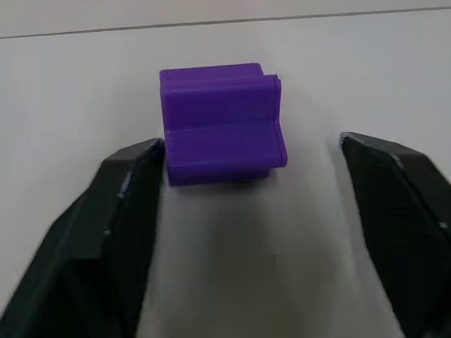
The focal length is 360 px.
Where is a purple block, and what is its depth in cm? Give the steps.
Position in the image: (220, 109)
Edges: (218, 66), (228, 180)
Span in the image = sqrt((228 - 218)^2 + (180 - 66)^2) = 114 px
Actual span: about 3.2 cm
Distance from the camera = focal length * actual span / span in the image = 360 * 3.2 / 114 = 10.1 cm
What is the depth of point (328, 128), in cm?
11.4
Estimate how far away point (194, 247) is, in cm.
9.4
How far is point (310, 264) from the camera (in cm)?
9.1
